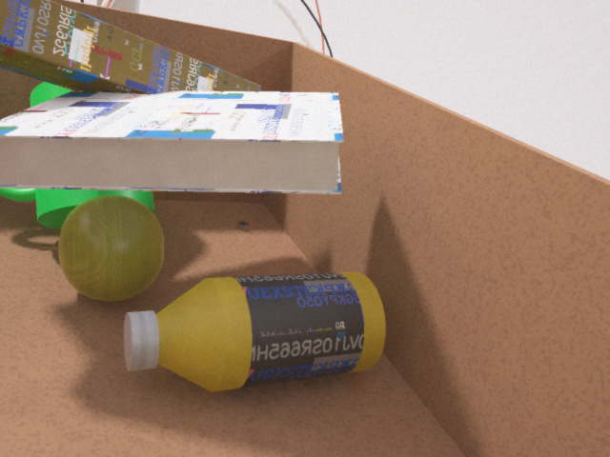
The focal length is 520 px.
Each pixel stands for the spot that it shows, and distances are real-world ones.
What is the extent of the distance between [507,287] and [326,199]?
196 millimetres

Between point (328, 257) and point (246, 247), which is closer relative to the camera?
point (328, 257)

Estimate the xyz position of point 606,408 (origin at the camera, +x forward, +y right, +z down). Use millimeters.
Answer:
(218, 127, 76)

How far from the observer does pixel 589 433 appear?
0.737ft

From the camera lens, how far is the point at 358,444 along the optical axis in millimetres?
282

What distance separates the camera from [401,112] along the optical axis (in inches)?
13.49

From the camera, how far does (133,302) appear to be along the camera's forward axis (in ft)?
1.157

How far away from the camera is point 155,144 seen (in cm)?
24.2

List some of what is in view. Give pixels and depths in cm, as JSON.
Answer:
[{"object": "book", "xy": [176, 143], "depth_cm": 24.1}, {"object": "bottle", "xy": [261, 329], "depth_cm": 27.1}]

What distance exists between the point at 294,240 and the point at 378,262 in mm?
136

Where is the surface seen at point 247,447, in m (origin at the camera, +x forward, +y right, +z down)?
(0.264, -0.029, 0.111)

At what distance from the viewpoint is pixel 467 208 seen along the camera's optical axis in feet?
0.950

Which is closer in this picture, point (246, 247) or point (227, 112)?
point (227, 112)

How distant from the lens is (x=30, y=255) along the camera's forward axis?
37.6 cm

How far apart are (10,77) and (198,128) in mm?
248

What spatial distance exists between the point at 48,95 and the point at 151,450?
0.258 metres

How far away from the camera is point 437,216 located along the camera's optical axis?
31.1cm

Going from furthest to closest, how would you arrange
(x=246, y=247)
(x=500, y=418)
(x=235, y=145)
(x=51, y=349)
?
(x=246, y=247) > (x=51, y=349) > (x=500, y=418) > (x=235, y=145)
